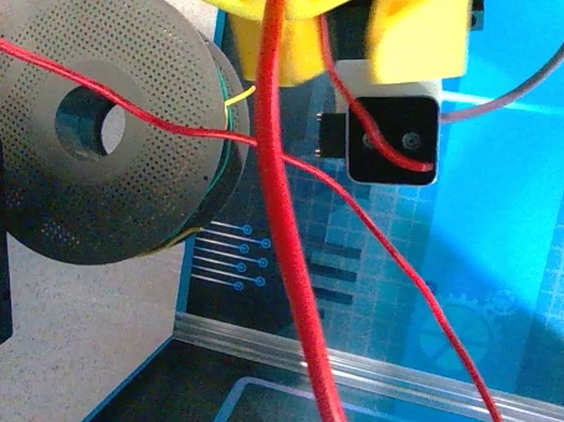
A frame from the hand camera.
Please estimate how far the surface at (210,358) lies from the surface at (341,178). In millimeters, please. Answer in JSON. {"result_mm": 397}
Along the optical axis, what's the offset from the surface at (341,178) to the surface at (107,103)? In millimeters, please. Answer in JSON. {"result_mm": -455}
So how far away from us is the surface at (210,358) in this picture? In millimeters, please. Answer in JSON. {"result_mm": 891}
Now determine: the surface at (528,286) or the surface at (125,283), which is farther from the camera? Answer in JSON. {"result": "surface at (528,286)"}
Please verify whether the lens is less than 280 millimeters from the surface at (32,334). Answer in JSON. {"result": false}
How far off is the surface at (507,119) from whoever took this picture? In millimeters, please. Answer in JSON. {"result_mm": 769}
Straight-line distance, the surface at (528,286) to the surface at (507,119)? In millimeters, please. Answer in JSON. {"result_mm": 278}
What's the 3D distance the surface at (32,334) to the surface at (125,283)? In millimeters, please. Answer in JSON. {"result_mm": 181}
